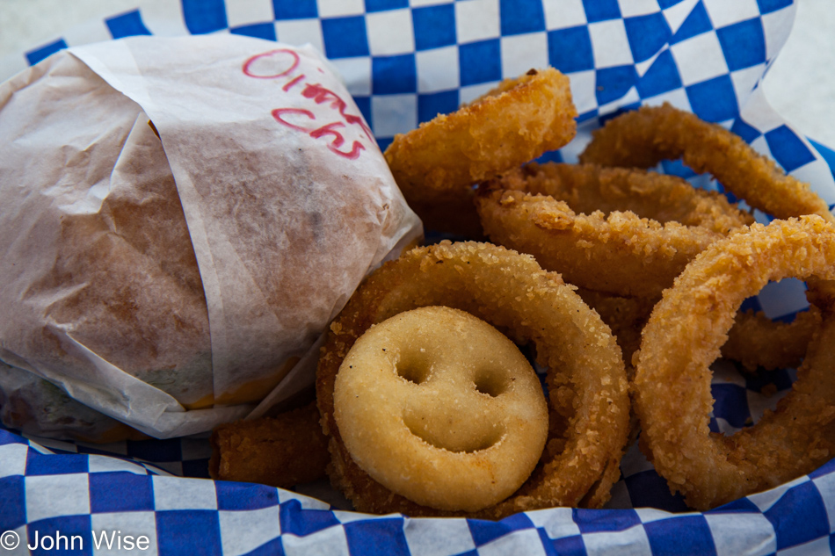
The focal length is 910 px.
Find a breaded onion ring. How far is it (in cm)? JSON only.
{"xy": [522, 321], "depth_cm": 22.0}
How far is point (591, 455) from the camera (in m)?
0.202
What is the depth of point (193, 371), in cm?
21.3
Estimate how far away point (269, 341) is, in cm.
21.4
